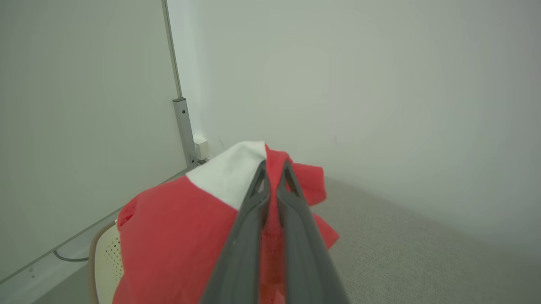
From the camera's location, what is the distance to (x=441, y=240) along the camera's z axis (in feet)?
1.126

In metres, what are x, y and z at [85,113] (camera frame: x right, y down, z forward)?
(-0.493, -0.128, 0.525)

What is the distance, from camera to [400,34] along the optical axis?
1.320 ft

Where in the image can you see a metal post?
[184,127]

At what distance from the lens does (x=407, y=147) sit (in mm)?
472

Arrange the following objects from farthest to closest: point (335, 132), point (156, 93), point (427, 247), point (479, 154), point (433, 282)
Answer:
point (156, 93) > point (335, 132) > point (479, 154) > point (427, 247) > point (433, 282)

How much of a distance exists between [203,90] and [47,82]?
0.460 metres

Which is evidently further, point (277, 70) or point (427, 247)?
point (277, 70)

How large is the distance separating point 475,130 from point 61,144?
36.24 inches

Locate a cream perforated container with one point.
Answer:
(107,261)

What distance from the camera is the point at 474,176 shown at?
1.355ft

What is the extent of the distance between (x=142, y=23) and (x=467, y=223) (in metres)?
0.988

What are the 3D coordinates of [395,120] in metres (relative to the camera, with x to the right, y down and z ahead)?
(0.284, -0.094, 0.466)

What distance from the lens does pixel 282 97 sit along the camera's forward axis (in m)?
0.614

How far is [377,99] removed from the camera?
0.471m

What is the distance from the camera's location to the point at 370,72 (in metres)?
0.460

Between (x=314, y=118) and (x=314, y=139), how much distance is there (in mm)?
62

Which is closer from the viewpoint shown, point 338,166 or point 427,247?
point 427,247

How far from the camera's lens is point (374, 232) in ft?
1.136
